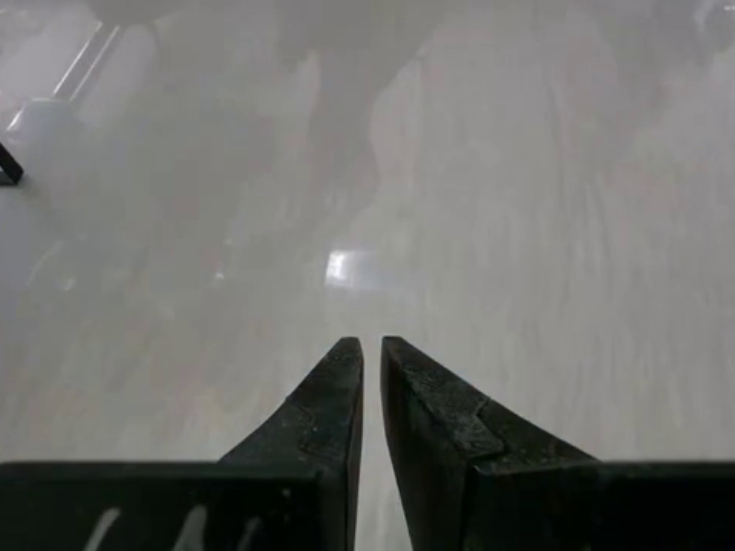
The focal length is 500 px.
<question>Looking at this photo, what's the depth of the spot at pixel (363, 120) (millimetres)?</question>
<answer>I'd say 309 millimetres.</answer>
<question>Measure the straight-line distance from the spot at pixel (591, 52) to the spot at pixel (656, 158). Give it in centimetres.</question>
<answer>Around 10 centimetres, point to point.</answer>
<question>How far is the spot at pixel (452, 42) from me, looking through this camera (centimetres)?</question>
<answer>About 35 centimetres from the camera.</answer>
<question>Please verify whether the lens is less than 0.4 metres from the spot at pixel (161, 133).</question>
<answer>Yes</answer>
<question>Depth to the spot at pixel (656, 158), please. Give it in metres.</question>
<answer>Approximately 0.28 metres.</answer>
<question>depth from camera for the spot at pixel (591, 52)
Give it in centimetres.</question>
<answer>Roughly 34 centimetres from the viewpoint.</answer>
